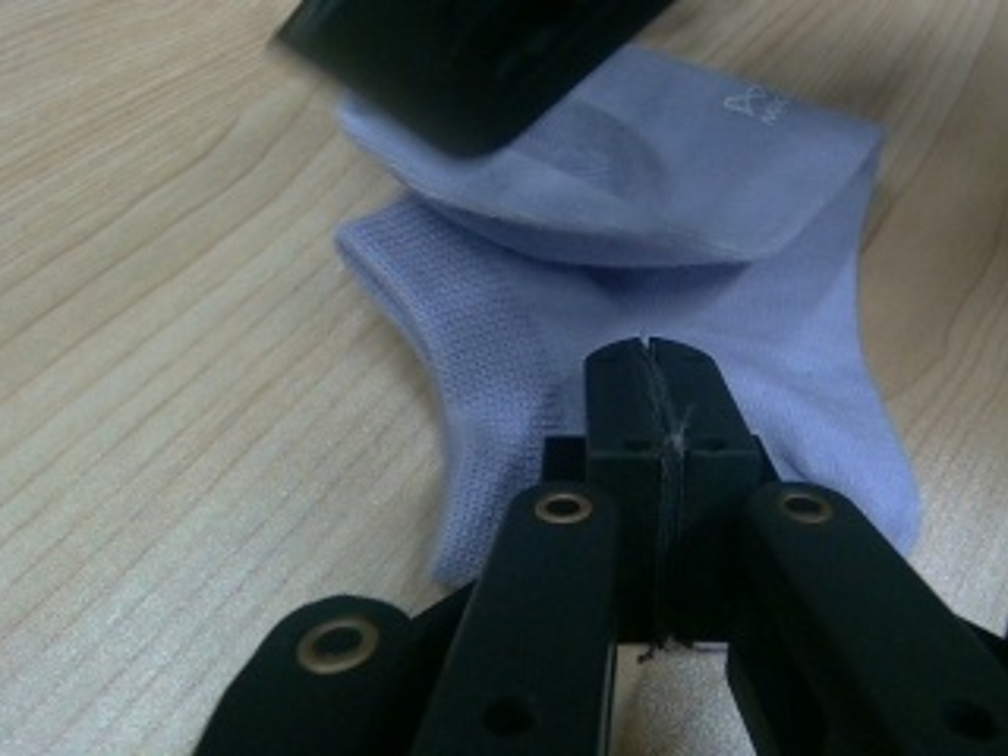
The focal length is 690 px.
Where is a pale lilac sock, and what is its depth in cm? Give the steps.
Pixel: (653, 266)
Opposite edges: (408, 337), (856, 290)
Size in the image = √((856 - 408)² + (337 - 290)²) = 450 px
True size ≈ 7.6 cm
Distance = focal length · true size / size in the image = 690 · 7.6 / 450 = 11.7 cm
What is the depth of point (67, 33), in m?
0.15
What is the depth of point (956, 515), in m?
0.11
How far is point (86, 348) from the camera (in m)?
0.11
